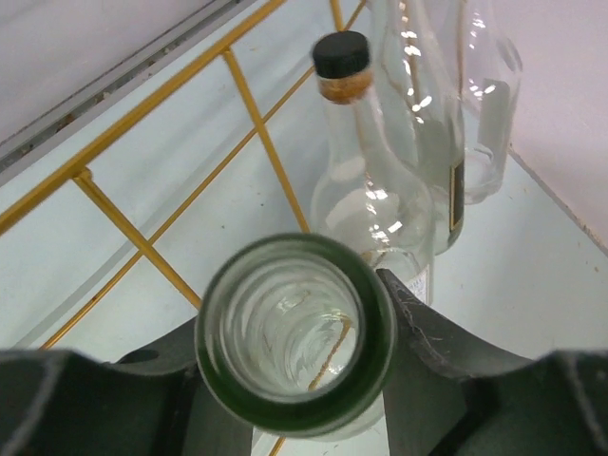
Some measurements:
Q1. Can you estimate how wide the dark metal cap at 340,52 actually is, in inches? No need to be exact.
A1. 1in

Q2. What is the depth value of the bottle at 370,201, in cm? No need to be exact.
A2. 26cm

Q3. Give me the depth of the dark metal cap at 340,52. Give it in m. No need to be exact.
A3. 0.19m

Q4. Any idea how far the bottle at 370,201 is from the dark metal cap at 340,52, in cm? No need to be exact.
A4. 10cm

